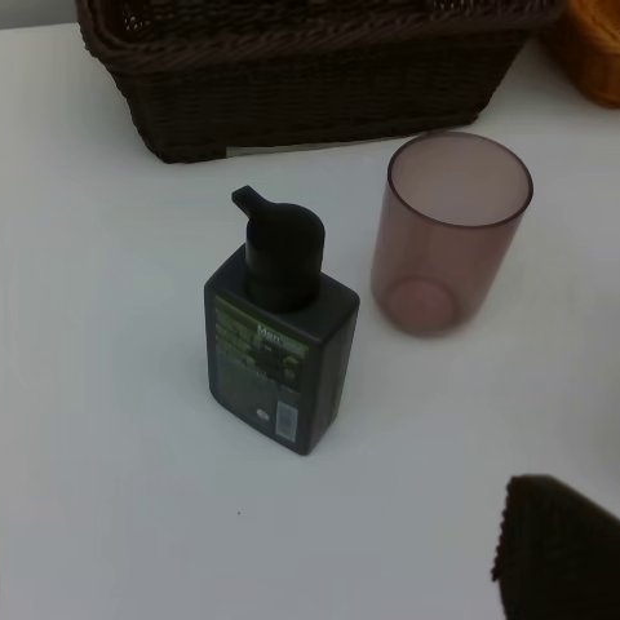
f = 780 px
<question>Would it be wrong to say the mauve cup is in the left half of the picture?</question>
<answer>Yes</answer>
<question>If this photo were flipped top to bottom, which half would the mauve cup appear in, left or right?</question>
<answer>Right</answer>
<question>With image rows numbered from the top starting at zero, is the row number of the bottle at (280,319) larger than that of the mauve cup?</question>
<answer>Yes</answer>
